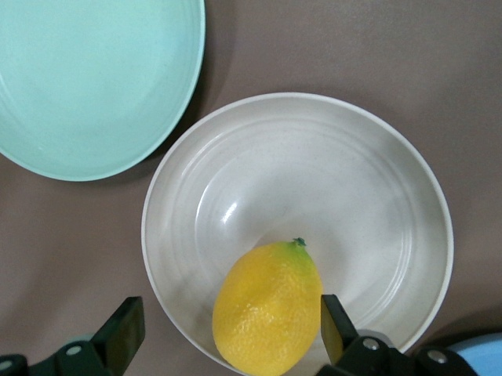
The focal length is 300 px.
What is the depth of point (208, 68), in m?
0.204
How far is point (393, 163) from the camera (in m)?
0.178
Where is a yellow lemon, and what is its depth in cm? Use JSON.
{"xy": [269, 305], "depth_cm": 15.8}
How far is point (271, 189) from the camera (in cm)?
20.3
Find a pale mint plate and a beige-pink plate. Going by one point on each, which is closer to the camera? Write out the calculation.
Pale mint plate: pixel (85, 78), depth ≈ 22.0 cm
Beige-pink plate: pixel (313, 157), depth ≈ 19.3 cm
Depths: 19.3 < 22.0
Closer to the camera: beige-pink plate
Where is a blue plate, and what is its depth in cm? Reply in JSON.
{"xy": [480, 359], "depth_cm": 18.1}
